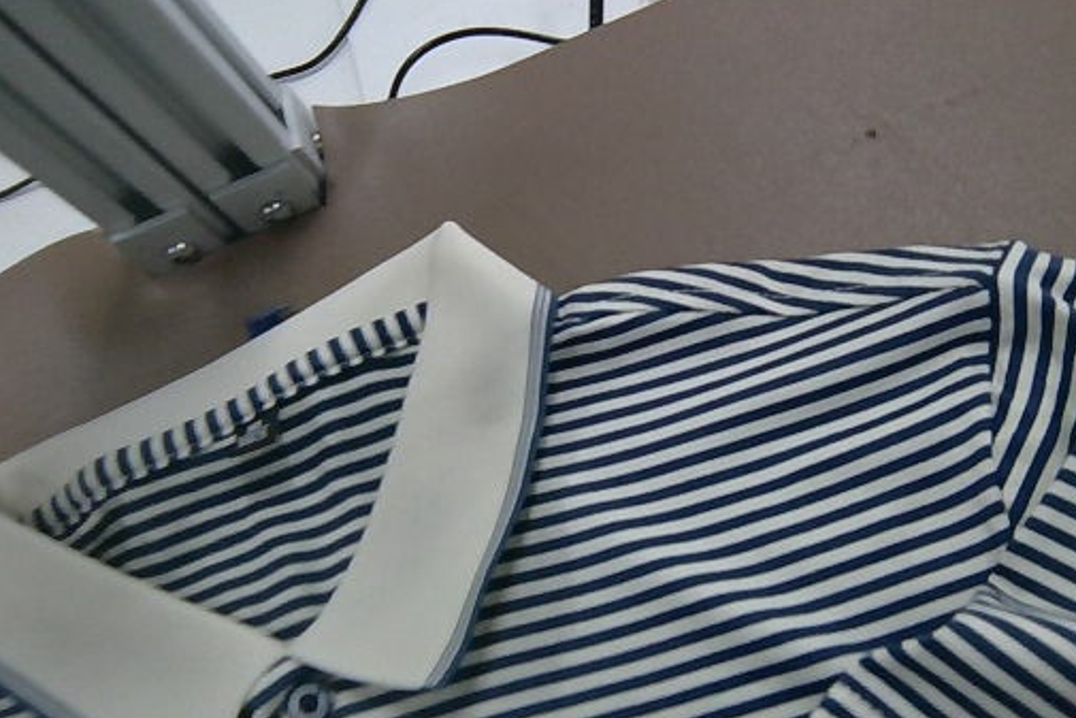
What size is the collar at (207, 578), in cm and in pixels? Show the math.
Actual size ≈ 15.9 cm
Edge pixels: (5, 686), (537, 404)
Apparent size = sqrt((537 - 5)^2 + (686 - 404)^2) = 602 px
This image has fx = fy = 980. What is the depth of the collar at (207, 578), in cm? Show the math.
Depth = focal length * actual size / apparent size = 980 * 15.9 / 602 = 25.9 cm
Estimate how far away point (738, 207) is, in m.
0.278
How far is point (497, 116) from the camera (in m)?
0.311
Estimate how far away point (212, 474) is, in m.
0.271
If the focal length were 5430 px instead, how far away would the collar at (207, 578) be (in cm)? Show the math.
Depth = focal length * actual size / apparent size = 5430 * 15.9 / 602 = 143.4 cm
